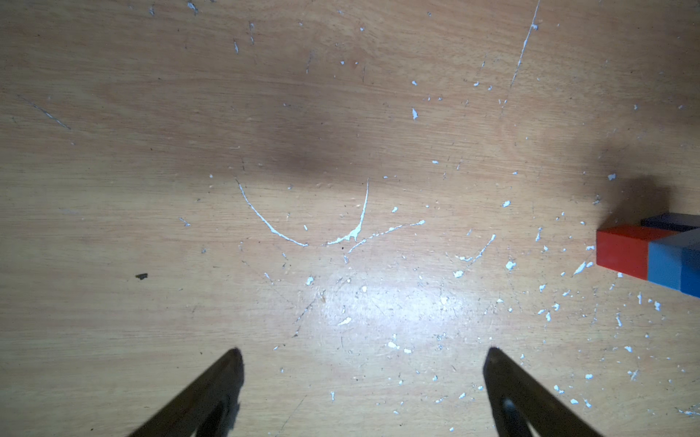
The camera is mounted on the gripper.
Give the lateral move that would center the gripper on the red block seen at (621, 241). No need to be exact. Right: 24 cm
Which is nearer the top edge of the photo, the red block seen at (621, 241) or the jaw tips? The red block seen at (621, 241)
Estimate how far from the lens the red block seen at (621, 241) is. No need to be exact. 22 cm
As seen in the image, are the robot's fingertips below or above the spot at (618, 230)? Below
